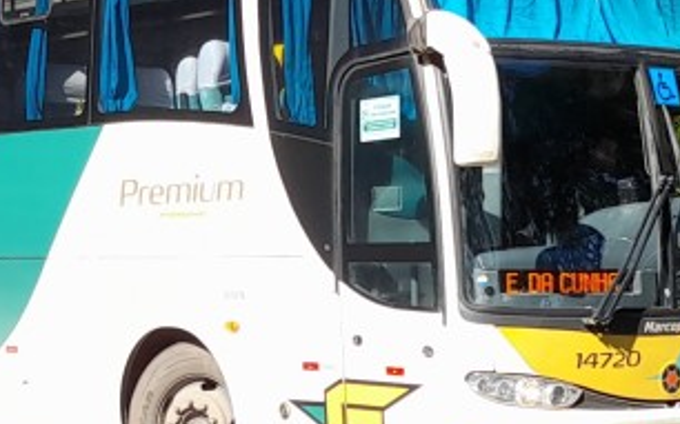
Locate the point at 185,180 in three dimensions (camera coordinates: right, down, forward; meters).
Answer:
(-0.90, -0.18, 11.94)

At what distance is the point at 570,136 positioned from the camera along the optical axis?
10644 mm

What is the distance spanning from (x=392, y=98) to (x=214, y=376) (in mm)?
2160

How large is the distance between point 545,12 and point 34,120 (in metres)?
3.85

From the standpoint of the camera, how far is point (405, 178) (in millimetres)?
10627

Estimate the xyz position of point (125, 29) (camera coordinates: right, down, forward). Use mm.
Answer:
(-1319, -1123, 12508)

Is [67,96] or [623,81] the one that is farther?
[67,96]

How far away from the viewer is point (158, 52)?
40.2 feet

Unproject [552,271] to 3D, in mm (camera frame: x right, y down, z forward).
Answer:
(1072, 303, 10452)

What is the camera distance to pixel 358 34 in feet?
35.7

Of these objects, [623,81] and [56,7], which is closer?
[623,81]

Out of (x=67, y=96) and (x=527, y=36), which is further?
(x=67, y=96)

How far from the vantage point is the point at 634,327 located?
419 inches

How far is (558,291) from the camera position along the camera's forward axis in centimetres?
1047

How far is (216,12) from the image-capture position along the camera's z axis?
11837 millimetres

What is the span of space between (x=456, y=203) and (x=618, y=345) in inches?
44.7

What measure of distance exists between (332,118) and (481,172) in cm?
99

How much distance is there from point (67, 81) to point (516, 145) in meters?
3.63

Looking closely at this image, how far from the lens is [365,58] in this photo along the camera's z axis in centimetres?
1080

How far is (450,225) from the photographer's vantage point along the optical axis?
10.3 metres

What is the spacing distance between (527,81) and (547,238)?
0.83 m
